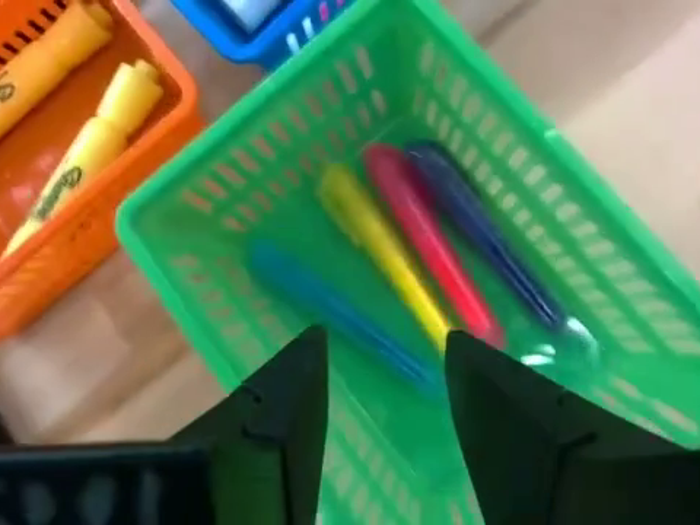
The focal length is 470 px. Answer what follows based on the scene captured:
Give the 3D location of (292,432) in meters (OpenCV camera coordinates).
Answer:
(-0.008, 0.024, 0.067)

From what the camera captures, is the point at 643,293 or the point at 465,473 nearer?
the point at 643,293

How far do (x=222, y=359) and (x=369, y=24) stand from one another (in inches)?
4.15

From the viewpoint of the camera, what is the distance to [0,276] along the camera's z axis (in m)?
0.149

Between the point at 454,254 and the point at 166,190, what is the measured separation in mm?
101

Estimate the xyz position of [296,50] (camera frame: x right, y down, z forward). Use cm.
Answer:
(-1.7, -6.7, 14.9)

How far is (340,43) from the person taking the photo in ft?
0.449

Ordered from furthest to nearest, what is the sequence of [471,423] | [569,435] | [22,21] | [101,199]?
[22,21], [101,199], [471,423], [569,435]

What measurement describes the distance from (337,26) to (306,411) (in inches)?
4.30

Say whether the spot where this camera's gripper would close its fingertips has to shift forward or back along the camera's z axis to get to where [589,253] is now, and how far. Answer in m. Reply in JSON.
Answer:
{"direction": "forward", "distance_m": 0.031}

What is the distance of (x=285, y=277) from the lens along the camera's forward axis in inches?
7.28

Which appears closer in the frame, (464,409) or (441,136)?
(464,409)

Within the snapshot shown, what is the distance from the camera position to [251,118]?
139 millimetres

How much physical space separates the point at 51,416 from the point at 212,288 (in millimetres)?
114

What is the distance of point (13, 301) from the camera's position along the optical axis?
172mm

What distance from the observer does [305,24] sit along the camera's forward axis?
142mm

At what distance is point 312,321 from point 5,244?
0.146 metres

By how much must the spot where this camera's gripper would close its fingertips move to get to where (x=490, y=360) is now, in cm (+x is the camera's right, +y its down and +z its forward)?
(1.6, -0.2, -2.2)

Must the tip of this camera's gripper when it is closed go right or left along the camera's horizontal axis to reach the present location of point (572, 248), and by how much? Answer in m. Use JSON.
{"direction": "right", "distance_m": 0.060}

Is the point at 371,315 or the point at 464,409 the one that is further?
the point at 371,315

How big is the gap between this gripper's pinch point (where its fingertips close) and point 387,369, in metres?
0.074

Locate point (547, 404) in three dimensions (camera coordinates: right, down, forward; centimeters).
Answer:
(2.9, 2.1, 7.0)

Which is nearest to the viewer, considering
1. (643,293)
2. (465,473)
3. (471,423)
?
(471,423)

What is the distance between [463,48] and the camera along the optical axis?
0.423 ft

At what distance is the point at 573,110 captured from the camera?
18.0 centimetres

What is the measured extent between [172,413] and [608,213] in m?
0.178

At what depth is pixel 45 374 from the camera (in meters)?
0.207
